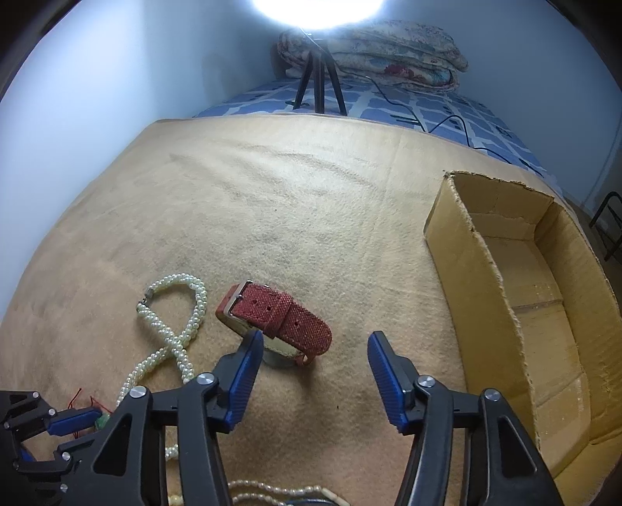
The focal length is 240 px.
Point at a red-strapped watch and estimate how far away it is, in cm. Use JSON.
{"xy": [276, 315], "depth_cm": 10.1}
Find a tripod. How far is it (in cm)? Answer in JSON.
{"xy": [321, 82], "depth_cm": 33.8}
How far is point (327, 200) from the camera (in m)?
0.224
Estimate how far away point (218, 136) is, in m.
0.340
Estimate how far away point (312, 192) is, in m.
0.233
